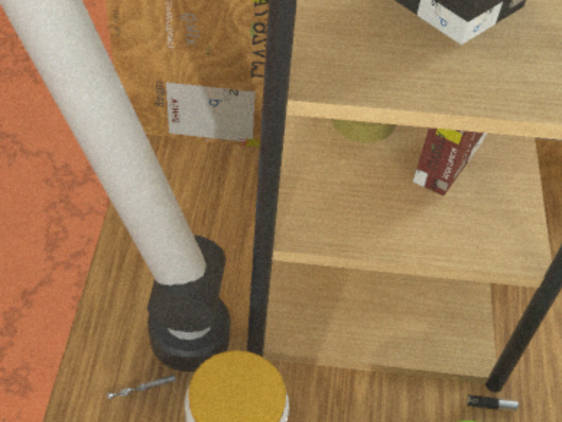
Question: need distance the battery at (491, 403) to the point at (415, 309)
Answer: 0.113 meters

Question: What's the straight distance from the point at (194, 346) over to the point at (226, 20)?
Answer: 0.320 meters

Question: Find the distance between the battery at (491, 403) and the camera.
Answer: 0.756 meters

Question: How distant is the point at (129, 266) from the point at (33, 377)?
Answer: 0.825 meters

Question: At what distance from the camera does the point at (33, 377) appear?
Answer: 1.553 meters

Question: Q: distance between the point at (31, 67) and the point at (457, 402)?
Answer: 1.661 meters

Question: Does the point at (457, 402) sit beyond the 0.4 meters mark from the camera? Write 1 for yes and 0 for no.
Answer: 1

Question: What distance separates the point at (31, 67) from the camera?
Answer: 2.116 meters

